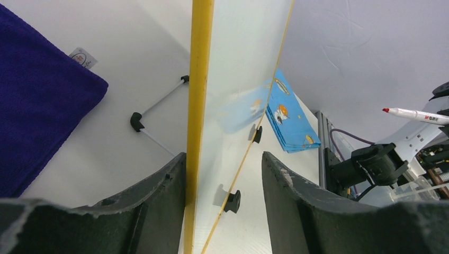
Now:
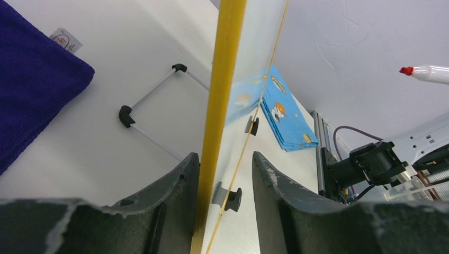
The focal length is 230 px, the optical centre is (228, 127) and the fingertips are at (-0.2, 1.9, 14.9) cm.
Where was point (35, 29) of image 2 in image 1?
[57, 49]
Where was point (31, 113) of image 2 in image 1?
[56, 126]
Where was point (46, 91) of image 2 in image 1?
[68, 105]
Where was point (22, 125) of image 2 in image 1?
[50, 136]
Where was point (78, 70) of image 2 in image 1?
[94, 85]
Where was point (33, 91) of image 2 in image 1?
[57, 106]
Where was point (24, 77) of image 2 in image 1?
[50, 94]
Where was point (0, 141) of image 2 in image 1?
[33, 150]
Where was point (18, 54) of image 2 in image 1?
[44, 73]
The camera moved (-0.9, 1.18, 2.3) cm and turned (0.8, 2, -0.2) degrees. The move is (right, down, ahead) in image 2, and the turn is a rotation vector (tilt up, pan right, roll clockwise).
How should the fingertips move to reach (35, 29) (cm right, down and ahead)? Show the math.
Match in image 1: (57, 49)
Lens distortion: small
Without the rotation = (57, 49) rotated by (-0.8, -2, 0.2) degrees = (45, 50)
Parallax in y = 50 - 29 = 21 px
Pixels from centre = 50 - 127 = -77 px
Depth = (focal length · move down - pixels from centre · move ahead) / parallax = (230 · 1.18 - (-77) · 2.3) / 21 = (271.4 - (-177.1)) / 21 = 448.5 / 21 = 21.4 cm
Right of the camera ≈ -18.2 cm
Down from the camera ≈ -9.3 cm
From the fingertips = (right, down, depth) - fingertips = (-18.2, -9.3, 21.4) - (-0.2, 1.9, 14.9) = (-18.0, -11.2, 6.5) cm
Would closing now pinch that exact spot? no
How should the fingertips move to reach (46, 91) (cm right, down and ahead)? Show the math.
Match in image 1: (68, 105)
Lens distortion: small
Without the rotation = (68, 105) rotated by (-0.8, -2, 0.2) degrees = (56, 107)
Parallax in y = 107 - 91 = 16 px
Pixels from centre = 107 - 127 = -20 px
Depth = (focal length · move down - pixels from centre · move ahead) / parallax = (230 · 1.18 - (-20) · 2.3) / 16 = (271.4 - (-46)) / 16 = 317.4 / 16 = 19.8 cm
Right of the camera ≈ -15.9 cm
Down from the camera ≈ -3.2 cm
From the fingertips = (right, down, depth) - fingertips = (-15.9, -3.2, 19.8) - (-0.2, 1.9, 14.9) = (-15.7, -5.1, 4.9) cm
Would closing now pinch that exact spot? no
